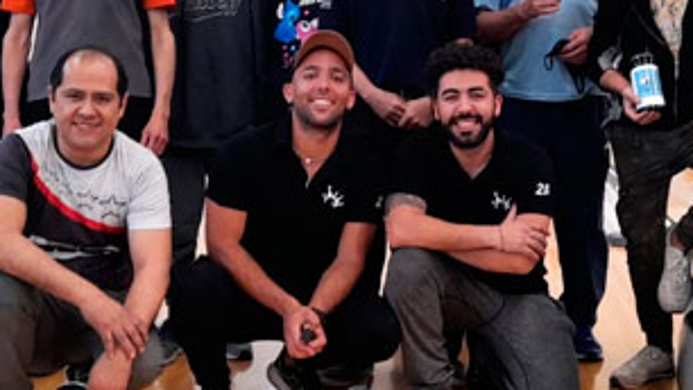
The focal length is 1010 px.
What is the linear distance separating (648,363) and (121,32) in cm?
178

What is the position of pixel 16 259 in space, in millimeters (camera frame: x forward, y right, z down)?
(2352, -742, 143)

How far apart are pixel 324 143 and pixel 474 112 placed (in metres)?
0.41

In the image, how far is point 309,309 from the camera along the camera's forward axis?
251 cm

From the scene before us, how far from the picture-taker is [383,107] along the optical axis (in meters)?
2.82

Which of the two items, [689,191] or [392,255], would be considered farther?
[689,191]

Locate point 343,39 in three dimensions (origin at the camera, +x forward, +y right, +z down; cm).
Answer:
(260, -1, -40)

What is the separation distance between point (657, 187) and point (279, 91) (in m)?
1.15

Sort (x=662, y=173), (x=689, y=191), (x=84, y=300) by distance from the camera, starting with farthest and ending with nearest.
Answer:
(x=689, y=191), (x=662, y=173), (x=84, y=300)

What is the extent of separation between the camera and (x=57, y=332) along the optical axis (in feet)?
8.18

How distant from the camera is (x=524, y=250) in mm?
2561

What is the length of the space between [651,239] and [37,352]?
165cm

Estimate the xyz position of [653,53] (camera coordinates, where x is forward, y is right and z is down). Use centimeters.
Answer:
(272, 84, -39)

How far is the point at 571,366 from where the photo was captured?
261 centimetres

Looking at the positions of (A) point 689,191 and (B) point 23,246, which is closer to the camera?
(B) point 23,246

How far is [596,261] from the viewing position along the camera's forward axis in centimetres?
316

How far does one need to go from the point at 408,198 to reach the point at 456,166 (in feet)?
0.51

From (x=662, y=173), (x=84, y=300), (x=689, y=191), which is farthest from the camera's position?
(x=689, y=191)

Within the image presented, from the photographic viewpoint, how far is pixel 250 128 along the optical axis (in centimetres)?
301

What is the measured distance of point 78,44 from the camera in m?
2.83

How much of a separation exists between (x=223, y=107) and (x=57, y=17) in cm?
54

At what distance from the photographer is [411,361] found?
8.61ft
